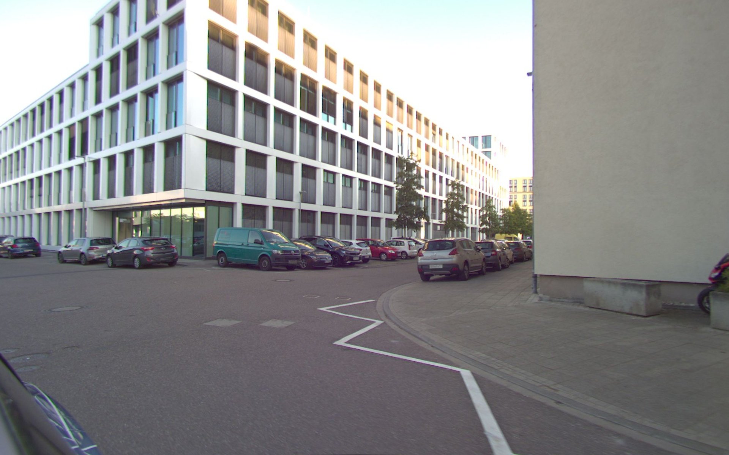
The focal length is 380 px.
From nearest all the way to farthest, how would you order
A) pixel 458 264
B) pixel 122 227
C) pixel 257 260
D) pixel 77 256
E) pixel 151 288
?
pixel 151 288, pixel 458 264, pixel 257 260, pixel 77 256, pixel 122 227

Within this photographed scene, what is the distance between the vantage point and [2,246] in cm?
2611

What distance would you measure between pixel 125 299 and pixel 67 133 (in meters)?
31.5

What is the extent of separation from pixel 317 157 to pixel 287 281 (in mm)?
19252

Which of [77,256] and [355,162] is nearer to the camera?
[77,256]

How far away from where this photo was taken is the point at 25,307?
7.76 meters

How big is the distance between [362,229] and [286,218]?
34.8 feet

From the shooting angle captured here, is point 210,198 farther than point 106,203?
No

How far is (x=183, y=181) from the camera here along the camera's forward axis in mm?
20446

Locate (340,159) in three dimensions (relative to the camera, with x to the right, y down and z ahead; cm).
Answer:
(-158, -565, 3310)

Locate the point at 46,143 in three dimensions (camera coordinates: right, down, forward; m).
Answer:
(-28.86, -7.39, 34.99)

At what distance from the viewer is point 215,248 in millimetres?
18890

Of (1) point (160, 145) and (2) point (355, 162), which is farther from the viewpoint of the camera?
(2) point (355, 162)

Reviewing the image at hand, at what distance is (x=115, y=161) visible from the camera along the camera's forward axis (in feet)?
86.5

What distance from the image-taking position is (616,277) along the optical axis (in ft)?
25.7

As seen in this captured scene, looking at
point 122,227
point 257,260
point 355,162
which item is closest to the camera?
point 257,260

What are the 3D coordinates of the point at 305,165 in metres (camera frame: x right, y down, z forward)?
(-4.13, -4.58, 29.12)

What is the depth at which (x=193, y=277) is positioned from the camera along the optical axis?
1329 cm

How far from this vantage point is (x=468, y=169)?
67.2 metres

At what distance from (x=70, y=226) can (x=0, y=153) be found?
25954 mm

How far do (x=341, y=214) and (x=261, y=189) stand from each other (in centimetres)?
947

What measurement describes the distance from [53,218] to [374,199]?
28.9 m

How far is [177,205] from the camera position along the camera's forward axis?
23.8m
